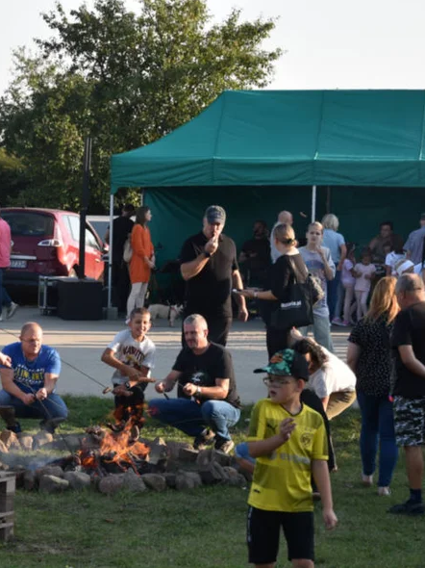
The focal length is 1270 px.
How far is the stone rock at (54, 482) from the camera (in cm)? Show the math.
Edge pixels: (38, 483), (69, 483)
Real span ~ 23.0 cm
Span in pixels = 69 - 38 = 31 px
Depth = focal length * real span / span in pixels = 1270 * 23.0 / 31 = 942.3 cm
